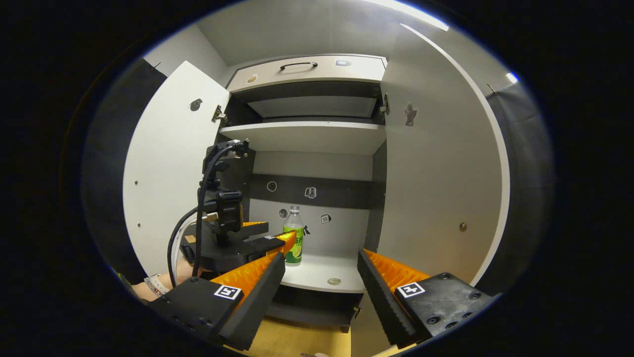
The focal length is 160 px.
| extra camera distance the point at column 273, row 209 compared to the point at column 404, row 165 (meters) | 0.185 |
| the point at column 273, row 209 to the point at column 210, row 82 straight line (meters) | 0.280 |
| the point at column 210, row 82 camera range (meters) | 0.142 |
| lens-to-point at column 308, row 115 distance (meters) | 0.310 |
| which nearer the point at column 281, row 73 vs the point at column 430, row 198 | point at column 430, row 198 |
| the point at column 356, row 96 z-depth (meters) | 0.205 |
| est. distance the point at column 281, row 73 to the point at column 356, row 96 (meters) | 0.124 |
